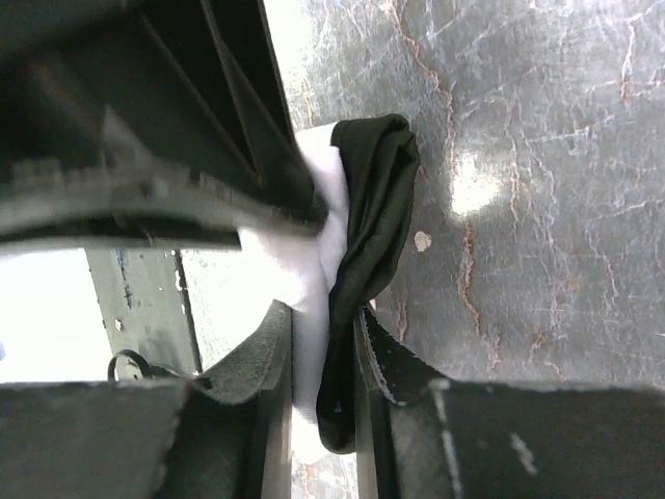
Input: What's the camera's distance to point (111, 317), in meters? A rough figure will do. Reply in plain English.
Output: Point (111, 317) sits 0.31 meters from the camera.
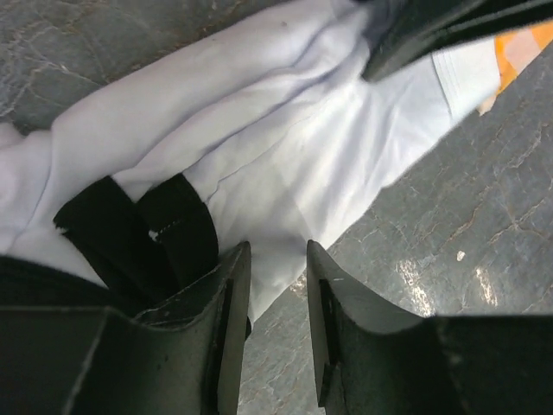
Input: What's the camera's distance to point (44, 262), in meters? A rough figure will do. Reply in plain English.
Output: Point (44, 262) sits 0.11 meters from the camera.
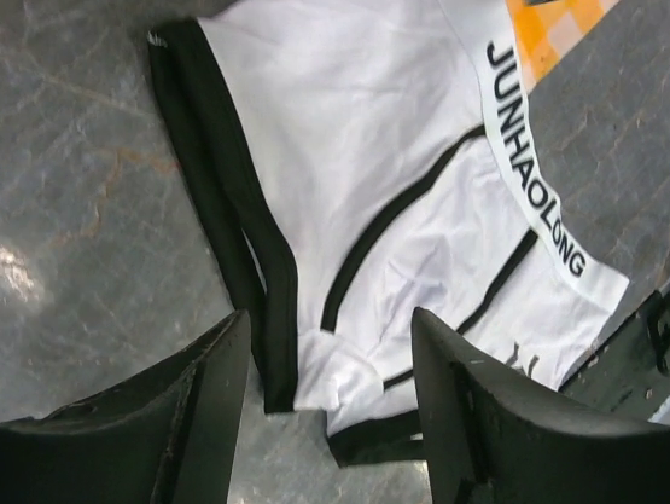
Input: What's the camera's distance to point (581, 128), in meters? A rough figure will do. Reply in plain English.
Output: Point (581, 128) sits 0.34 meters from the camera.
